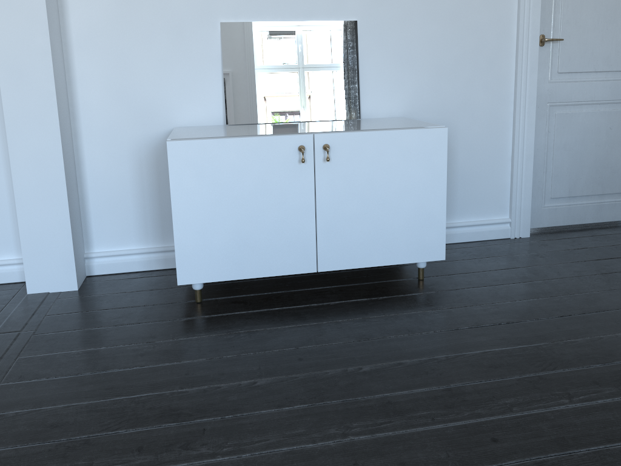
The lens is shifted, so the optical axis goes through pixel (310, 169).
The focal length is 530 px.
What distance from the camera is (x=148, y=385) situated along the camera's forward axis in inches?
68.4

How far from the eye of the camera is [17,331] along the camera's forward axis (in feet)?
6.98

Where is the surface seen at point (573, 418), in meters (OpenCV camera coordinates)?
(0.75, 0.71, 1.52)

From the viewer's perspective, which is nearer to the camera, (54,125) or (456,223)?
(54,125)

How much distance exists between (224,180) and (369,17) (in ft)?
3.93

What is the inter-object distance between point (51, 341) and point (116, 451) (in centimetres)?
78

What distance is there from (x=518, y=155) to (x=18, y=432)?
2.65 meters

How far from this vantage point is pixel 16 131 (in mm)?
2362

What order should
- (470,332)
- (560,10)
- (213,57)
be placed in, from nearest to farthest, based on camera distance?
1. (470,332)
2. (213,57)
3. (560,10)

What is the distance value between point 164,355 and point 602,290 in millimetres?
1873

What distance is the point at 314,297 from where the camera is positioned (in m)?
2.38

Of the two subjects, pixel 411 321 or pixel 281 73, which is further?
pixel 281 73

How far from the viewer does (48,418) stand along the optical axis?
1.58 meters

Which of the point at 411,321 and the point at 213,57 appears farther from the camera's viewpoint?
the point at 213,57

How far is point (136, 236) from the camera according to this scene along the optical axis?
8.98 ft

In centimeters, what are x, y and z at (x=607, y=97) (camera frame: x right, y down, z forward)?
(175, -42, 315)

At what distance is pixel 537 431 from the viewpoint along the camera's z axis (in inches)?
57.8

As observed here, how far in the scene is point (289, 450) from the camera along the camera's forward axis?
1.42 m

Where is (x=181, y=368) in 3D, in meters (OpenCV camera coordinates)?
(-0.44, 0.68, 1.84)

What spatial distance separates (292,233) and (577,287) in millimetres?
1307

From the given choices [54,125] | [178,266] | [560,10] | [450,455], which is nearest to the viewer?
[450,455]

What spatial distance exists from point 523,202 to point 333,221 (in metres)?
1.36

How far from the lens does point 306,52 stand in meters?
2.71
